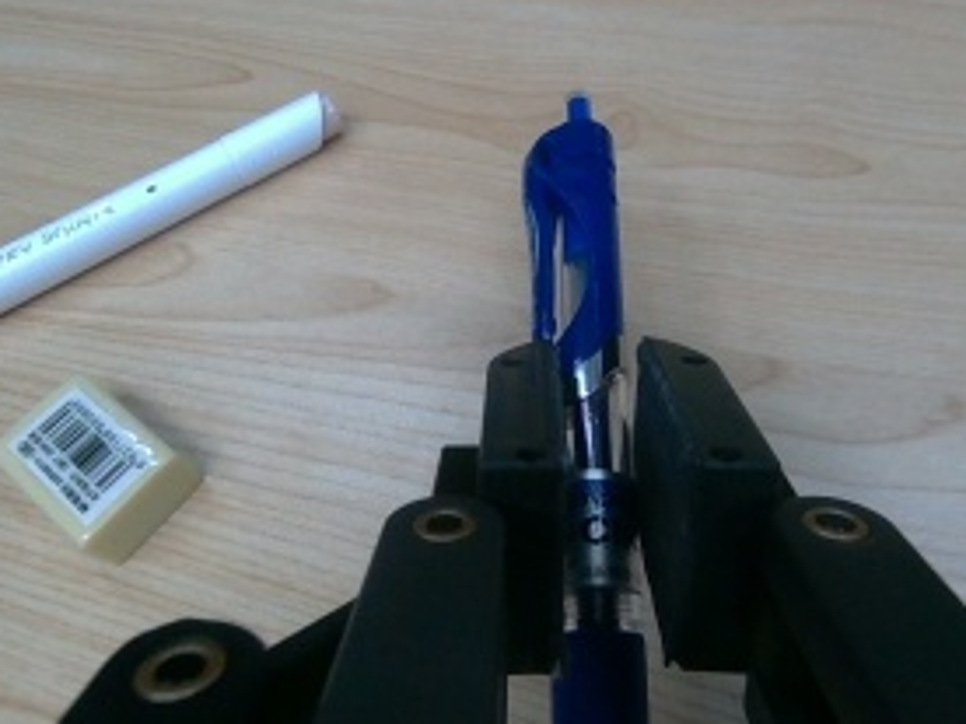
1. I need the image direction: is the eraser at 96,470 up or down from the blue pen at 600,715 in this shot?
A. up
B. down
A.
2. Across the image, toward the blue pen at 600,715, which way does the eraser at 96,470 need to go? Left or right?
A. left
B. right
B.
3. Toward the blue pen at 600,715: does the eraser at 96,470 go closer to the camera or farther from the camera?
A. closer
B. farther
A.
